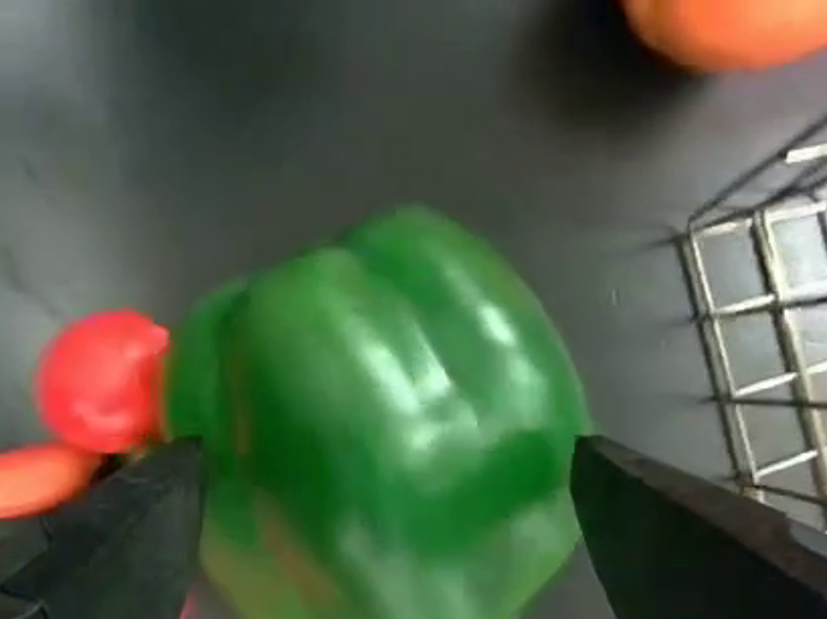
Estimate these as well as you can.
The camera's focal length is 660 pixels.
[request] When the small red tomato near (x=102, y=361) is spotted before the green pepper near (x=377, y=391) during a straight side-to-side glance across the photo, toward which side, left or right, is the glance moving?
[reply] right
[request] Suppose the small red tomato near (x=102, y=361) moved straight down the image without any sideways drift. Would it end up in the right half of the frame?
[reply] no
